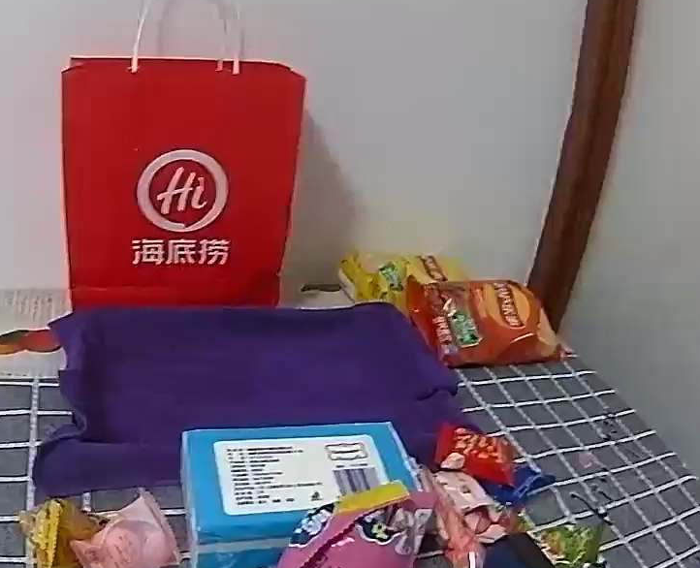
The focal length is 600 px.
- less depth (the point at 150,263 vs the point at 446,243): The point at 150,263
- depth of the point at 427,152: 30.5 inches
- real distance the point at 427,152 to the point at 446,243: 5.7 inches
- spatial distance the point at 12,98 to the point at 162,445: 16.3 inches
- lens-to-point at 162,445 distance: 15.9 inches
